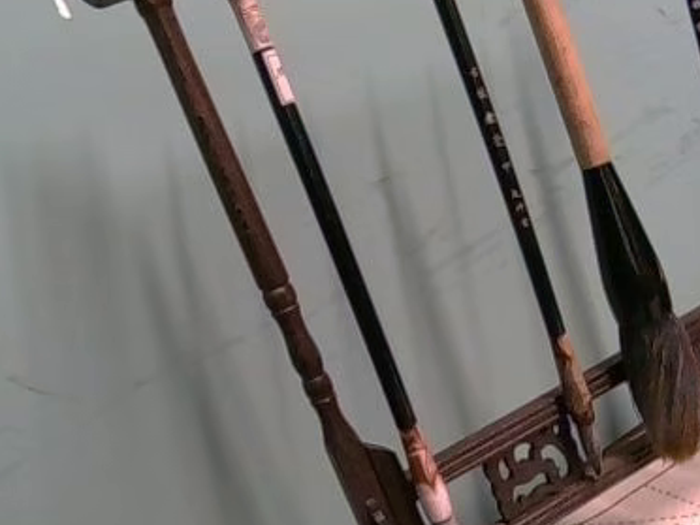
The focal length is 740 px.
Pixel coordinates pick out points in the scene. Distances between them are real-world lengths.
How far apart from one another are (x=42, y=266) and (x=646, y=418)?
1.213 ft

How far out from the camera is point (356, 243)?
51.4 centimetres

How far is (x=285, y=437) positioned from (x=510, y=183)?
0.772 ft

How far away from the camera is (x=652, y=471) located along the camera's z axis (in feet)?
1.69

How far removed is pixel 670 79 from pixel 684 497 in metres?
0.32

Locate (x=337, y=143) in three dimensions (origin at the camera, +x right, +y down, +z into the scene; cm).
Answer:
(-0.9, -7.9, 50.6)

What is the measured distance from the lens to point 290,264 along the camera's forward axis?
49.4cm

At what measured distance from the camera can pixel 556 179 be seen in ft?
1.88

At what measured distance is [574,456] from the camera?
416 mm

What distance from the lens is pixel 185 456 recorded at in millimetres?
485

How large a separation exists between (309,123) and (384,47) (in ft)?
0.24

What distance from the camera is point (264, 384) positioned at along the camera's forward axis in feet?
1.65

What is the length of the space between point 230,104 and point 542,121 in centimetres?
23.5

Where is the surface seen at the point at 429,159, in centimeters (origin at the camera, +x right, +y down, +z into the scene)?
(5.5, -7.1, 53.2)

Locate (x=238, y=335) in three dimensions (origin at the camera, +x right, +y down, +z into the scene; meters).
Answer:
(-0.076, 0.050, 0.495)

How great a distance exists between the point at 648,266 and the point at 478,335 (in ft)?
0.58

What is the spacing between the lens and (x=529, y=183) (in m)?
0.56

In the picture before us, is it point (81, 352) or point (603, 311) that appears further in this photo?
point (603, 311)

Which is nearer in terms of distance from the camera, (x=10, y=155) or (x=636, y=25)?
(x=10, y=155)

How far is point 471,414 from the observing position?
55.2 centimetres

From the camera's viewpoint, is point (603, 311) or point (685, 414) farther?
point (603, 311)
